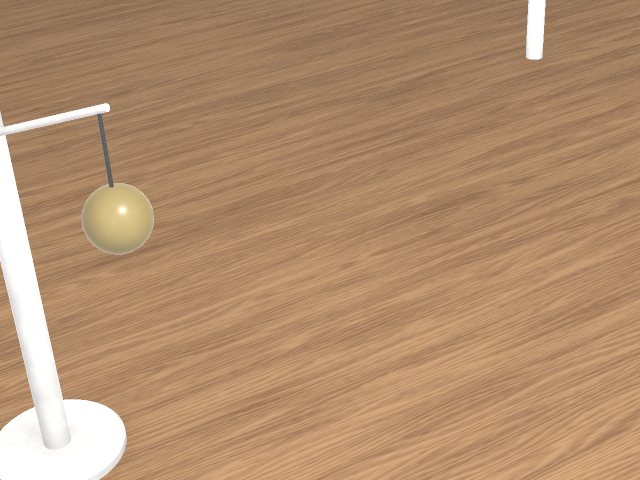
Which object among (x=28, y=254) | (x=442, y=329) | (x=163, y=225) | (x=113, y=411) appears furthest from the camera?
(x=163, y=225)

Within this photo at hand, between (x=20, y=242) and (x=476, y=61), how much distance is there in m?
1.11

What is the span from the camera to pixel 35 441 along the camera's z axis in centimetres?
105.7

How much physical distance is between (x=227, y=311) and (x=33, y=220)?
361 mm

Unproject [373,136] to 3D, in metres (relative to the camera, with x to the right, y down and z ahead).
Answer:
(0.079, -0.154, 1.630)

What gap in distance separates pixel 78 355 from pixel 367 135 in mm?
618

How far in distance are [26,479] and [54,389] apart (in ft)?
0.28

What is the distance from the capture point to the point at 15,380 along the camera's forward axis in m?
1.16

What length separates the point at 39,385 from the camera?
1.00 metres

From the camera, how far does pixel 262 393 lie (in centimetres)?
112.4

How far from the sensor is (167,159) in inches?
62.92

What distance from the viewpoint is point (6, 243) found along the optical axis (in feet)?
3.04

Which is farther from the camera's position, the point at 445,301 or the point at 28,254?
the point at 445,301

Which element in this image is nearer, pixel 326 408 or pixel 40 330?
pixel 40 330

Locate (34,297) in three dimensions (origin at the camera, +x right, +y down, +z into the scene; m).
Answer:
(-0.250, 0.050, 0.963)

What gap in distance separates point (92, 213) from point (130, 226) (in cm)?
3.1

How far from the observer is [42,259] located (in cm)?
137.4

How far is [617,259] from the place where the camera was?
1.31 m

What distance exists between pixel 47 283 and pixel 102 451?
34.5 centimetres

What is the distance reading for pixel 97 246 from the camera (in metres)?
0.86

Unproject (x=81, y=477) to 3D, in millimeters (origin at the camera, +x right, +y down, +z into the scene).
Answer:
(-220, 219, 1011)

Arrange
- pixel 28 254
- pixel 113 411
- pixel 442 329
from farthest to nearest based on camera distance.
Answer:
1. pixel 442 329
2. pixel 113 411
3. pixel 28 254
